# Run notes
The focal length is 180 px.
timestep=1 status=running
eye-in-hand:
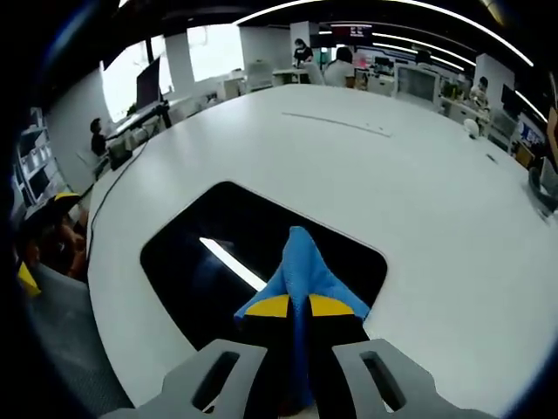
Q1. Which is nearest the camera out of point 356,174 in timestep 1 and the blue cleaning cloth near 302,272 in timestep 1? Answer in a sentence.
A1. The blue cleaning cloth near 302,272 in timestep 1 is closer.

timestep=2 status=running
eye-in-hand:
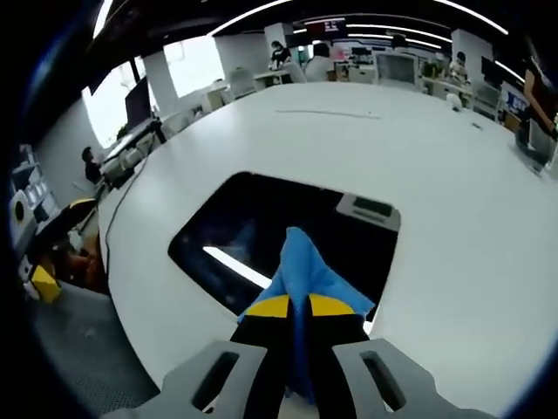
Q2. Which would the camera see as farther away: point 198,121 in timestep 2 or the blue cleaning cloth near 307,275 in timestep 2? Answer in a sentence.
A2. That would be point 198,121 in timestep 2.

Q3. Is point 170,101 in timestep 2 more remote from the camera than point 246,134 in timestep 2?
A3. Yes.

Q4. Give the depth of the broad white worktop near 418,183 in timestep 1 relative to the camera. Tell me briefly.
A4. About 0.217 meters from the camera.

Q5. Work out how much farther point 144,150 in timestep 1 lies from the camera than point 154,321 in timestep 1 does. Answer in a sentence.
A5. Point 144,150 in timestep 1 is farther by 0.328 meters.

